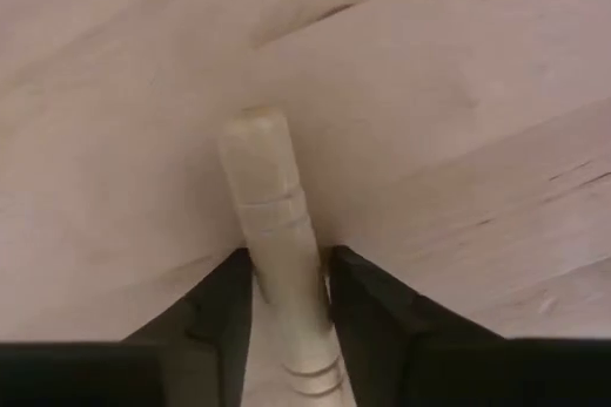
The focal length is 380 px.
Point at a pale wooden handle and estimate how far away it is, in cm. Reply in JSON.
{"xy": [257, 160], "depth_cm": 8.3}
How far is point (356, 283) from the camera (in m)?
0.083
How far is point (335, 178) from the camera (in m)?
0.100
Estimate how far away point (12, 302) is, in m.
0.108
